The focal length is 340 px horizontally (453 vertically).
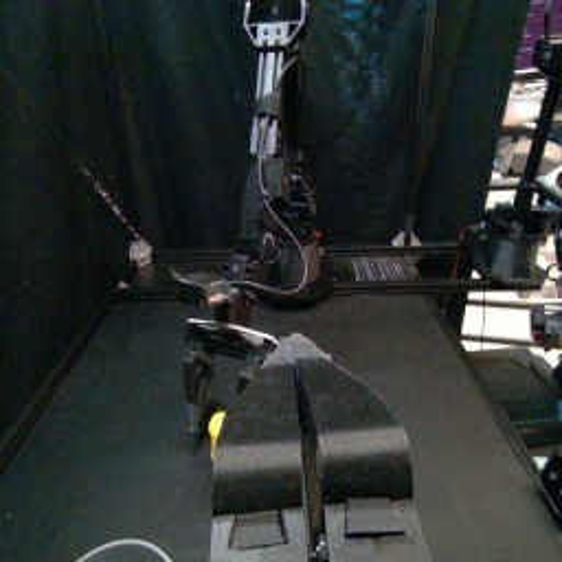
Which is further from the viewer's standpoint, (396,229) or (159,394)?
(396,229)

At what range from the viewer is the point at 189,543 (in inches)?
17.35

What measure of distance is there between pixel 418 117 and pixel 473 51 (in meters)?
0.20

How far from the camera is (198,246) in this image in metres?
1.13

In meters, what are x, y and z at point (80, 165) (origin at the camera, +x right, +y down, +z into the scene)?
(-0.478, -0.205, 0.810)

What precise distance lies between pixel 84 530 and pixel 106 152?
72.4 cm

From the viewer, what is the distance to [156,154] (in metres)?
1.05

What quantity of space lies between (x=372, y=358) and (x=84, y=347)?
2.103 ft

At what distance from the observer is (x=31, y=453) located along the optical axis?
568mm

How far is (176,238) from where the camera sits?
1127mm

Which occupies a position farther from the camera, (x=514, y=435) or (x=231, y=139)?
(x=231, y=139)

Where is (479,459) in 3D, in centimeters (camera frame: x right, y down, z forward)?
(29.7, 20.0, 50.8)

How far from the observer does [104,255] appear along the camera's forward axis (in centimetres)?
91.2

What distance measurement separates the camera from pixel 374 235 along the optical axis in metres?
1.11

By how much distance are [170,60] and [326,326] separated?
0.71 metres

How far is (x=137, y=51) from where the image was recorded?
96.2 cm

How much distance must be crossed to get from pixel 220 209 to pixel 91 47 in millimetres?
465

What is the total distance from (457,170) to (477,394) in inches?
25.18

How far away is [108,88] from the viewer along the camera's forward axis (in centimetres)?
92.9

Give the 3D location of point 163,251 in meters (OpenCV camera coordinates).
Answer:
(-0.378, -0.071, 1.103)

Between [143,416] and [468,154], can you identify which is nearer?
[143,416]
